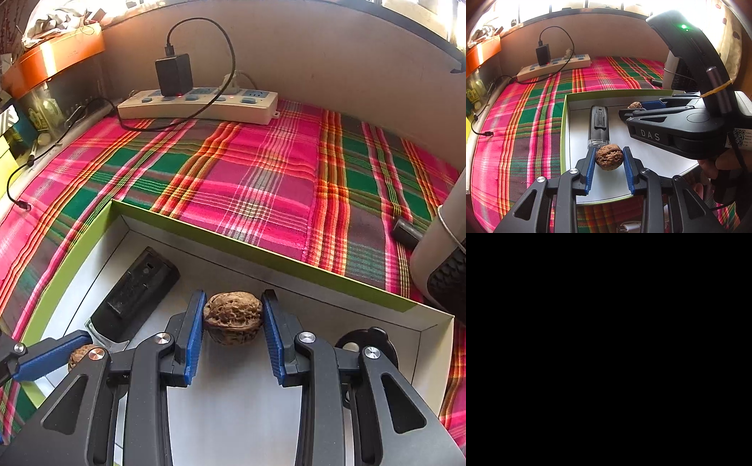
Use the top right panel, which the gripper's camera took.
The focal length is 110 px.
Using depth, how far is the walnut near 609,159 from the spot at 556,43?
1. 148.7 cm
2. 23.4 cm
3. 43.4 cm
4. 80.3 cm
3. 43.4 cm
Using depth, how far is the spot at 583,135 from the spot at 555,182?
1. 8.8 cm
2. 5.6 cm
1. 8.8 cm
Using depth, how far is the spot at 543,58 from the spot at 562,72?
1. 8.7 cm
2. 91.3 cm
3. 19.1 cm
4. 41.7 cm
1. 8.7 cm
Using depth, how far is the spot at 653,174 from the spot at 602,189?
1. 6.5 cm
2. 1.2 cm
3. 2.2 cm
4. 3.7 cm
1. 6.5 cm
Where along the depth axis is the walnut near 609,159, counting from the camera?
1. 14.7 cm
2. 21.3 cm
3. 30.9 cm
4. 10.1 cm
4. 10.1 cm
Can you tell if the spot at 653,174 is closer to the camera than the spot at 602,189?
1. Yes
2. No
1. Yes
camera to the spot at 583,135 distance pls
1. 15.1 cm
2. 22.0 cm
1. 15.1 cm
